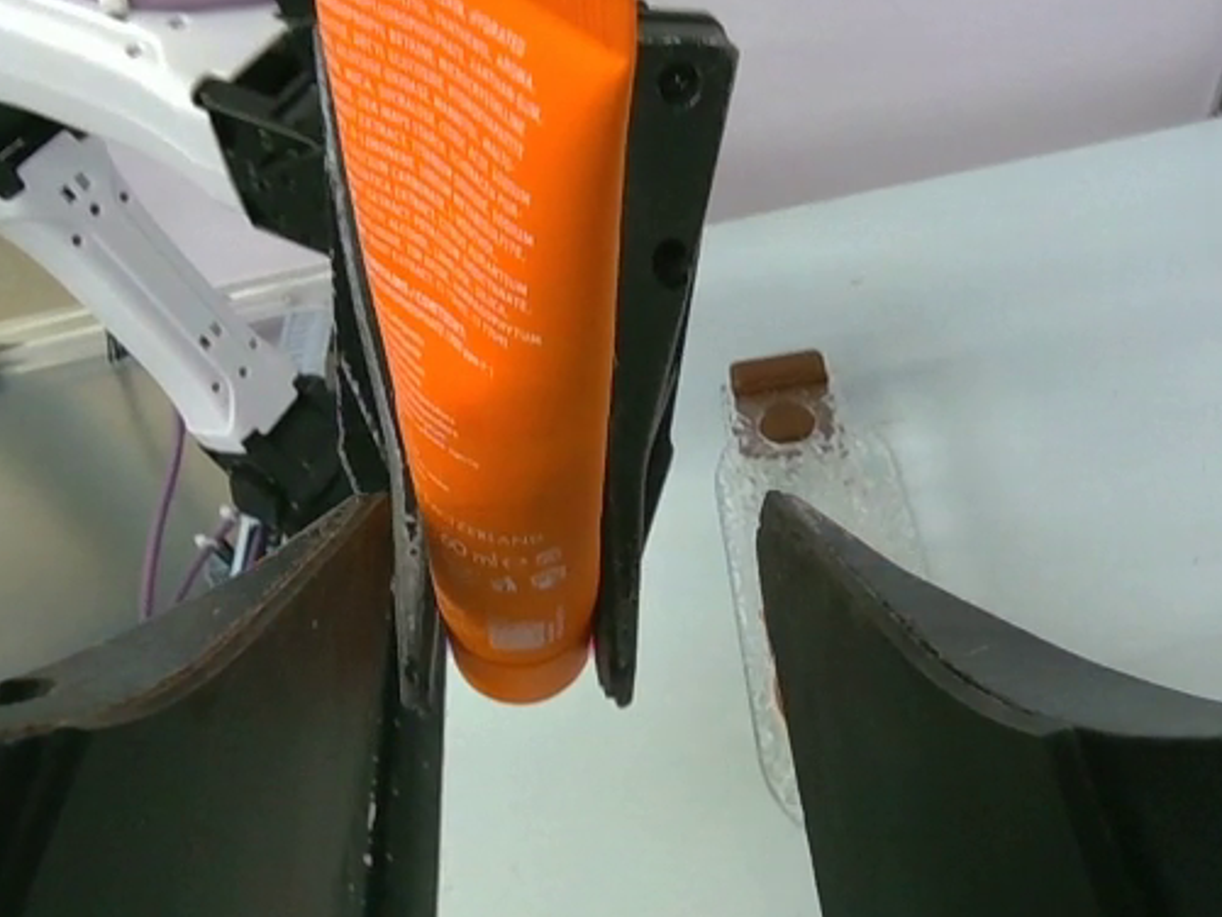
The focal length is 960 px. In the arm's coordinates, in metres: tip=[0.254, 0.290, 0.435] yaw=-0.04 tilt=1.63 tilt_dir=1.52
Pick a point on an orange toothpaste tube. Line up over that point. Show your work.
Orange toothpaste tube: pixel (476, 40)
Spot straight below the gripper: (573, 508)
Error right in the picture ≈ 0.007 m (measured in the arm's xy plane; from this camera angle, the point appears left of the landing spot)
Error up in the picture ≈ -0.006 m (measured in the arm's xy plane; from this camera angle, the point appears above the landing spot)
Picture right, in the arm's axes = (cos(yaw), sin(yaw)) = (cos(-0.04), sin(-0.04)) = (0.999, -0.040)
Picture up, in the arm's axes = (-sin(yaw), cos(yaw)) = (0.040, 0.999)
Move = error right · picture right + error up · picture up = 0.007 · (0.999, -0.040) + (-0.006) · (0.040, 0.999) = (0.007, -0.006) m
Goal = tip + move = (0.254, 0.290) + (0.007, -0.006) = (0.261, 0.284) m
Length of the move = √(0.007² + (-0.006)²) = 0.009 m
Lined up to begin with (within 0.02 m)? 0.009 < 0.02, so yes
